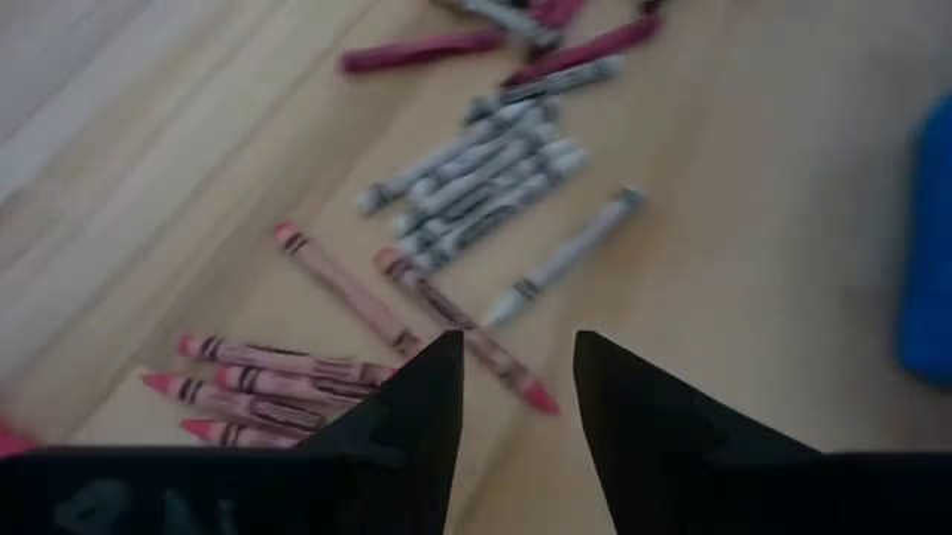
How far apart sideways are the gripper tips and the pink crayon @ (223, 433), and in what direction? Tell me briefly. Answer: Around 10.3 cm left.
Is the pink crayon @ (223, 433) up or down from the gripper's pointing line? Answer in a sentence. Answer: Move the gripper down.
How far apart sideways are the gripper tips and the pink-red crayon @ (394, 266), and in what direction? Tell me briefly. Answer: Around 4.4 cm left.
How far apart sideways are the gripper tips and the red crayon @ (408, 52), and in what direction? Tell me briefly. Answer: Around 4.4 cm left.
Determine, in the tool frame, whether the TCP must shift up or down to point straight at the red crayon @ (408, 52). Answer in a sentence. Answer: You'd move up.
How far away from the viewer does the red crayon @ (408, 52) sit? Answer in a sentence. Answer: It's 22.8 cm away.
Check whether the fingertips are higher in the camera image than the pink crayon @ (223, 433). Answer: Yes.
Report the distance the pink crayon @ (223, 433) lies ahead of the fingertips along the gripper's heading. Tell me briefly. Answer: Roughly 4.6 cm.
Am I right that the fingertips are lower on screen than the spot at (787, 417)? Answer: No.
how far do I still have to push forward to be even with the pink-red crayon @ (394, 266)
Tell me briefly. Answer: Approximately 8.6 cm.
